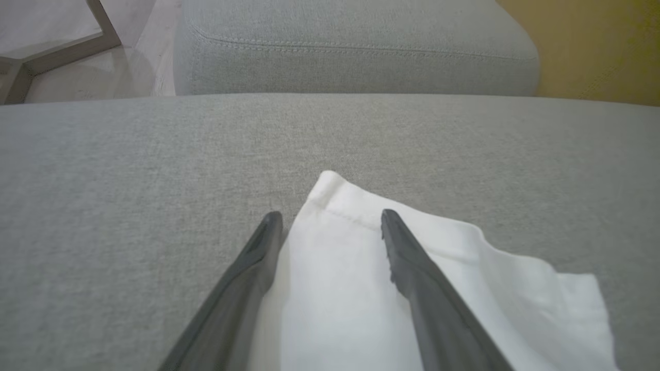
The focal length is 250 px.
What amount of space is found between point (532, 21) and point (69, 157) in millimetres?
661

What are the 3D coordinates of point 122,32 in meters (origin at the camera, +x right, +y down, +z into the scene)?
(-0.715, -0.567, 0.824)

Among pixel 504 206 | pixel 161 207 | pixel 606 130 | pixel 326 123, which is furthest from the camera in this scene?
pixel 606 130

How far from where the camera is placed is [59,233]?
9.9 centimetres

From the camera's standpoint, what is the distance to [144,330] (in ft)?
0.27

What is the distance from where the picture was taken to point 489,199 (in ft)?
0.44

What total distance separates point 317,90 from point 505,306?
29.0 centimetres

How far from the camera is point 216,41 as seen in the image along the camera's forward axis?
274mm

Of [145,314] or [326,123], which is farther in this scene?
[326,123]

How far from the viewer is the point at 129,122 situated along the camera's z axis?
143 millimetres

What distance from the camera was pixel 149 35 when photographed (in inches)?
32.76

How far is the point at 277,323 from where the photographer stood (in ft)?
0.28

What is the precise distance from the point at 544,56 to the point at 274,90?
48.0cm

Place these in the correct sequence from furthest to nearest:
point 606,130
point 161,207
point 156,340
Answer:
point 606,130 > point 161,207 > point 156,340

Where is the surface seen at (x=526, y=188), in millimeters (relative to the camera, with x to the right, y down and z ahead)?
(113, -4, 142)

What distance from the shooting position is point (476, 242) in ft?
0.36

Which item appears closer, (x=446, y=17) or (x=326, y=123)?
(x=326, y=123)

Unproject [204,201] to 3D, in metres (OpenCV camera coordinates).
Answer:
(-0.057, 0.002, 0.115)

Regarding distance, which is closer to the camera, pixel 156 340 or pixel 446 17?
pixel 156 340

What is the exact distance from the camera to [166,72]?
0.73 m

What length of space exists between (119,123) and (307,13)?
251 millimetres

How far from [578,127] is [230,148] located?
0.860ft

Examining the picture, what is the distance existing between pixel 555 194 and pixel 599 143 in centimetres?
9.5
